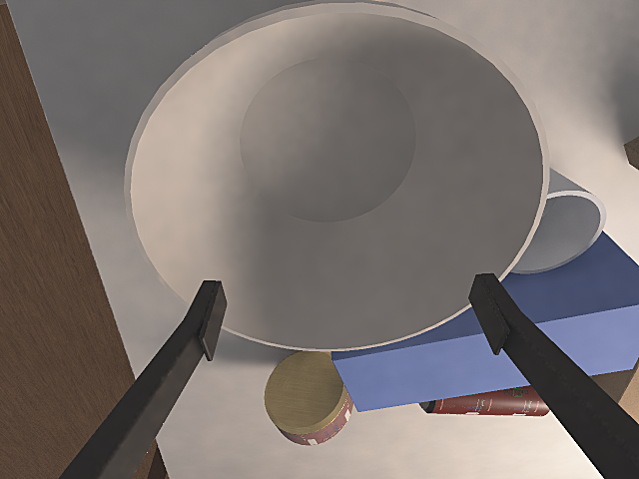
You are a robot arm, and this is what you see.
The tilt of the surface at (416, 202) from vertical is 35 degrees.
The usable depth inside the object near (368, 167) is 8.6 centimetres.
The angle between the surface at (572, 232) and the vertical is 7 degrees.
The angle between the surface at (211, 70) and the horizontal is 71 degrees.
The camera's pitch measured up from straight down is 40 degrees.
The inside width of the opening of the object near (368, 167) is 17.5 centimetres.
